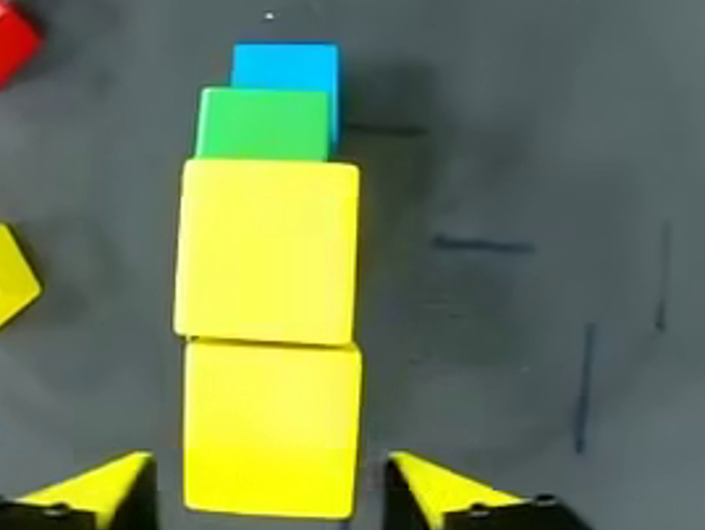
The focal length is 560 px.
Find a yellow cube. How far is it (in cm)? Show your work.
Position in the image: (268, 410)
Edge pixels: (185, 427), (358, 433)
Size in the image = sqrt((358 - 185)^2 + (433 - 427)^2) = 173 px
Real size: about 3.0 cm
Distance = focal length * real size / size in the image = 560 * 3.0 / 173 = 9.7 cm
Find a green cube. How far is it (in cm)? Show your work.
Position in the image: (239, 122)
Edge pixels: (200, 122), (328, 126)
Size in the image = sqrt((328 - 200)^2 + (126 - 122)^2) = 128 px
Real size: about 2.9 cm
Distance = focal length * real size / size in the image = 560 * 2.9 / 128 = 12.7 cm
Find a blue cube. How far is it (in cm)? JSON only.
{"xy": [310, 69], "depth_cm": 15.0}
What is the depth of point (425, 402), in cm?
17.7
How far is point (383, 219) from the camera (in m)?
0.18
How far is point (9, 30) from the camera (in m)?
0.17
